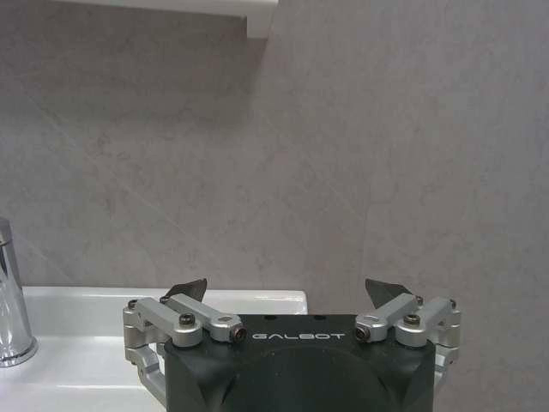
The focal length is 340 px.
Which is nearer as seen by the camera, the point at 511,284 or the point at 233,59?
the point at 233,59

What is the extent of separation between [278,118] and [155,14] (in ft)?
0.671

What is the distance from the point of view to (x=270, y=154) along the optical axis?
481 millimetres

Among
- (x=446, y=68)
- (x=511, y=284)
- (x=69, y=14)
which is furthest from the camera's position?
(x=511, y=284)

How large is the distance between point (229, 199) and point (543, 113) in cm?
48.3

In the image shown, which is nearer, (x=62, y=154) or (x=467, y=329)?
(x=62, y=154)

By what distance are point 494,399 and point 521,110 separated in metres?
0.520

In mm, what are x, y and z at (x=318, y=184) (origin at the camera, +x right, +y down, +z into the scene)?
(71, -36, 497)

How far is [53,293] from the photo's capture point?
0.486m

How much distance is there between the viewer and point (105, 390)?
0.414m

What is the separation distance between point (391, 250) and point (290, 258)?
16.3 centimetres

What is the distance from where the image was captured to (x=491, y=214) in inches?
20.78

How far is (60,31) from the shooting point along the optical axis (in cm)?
42.2

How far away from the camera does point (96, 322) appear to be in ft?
1.612

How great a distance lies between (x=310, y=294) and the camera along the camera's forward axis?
541mm

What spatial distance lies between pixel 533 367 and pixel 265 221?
1.862 feet

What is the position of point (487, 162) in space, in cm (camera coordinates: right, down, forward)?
(33.2, -7.0, 50.6)

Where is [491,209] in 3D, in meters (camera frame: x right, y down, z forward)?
(0.351, 0.002, 0.526)

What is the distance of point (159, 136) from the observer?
1.518 feet

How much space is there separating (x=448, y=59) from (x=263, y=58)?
25.9 centimetres

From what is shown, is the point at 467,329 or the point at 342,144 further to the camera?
the point at 467,329

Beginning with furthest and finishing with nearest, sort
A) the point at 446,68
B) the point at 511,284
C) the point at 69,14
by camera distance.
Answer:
1. the point at 511,284
2. the point at 446,68
3. the point at 69,14

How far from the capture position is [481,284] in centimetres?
55.8
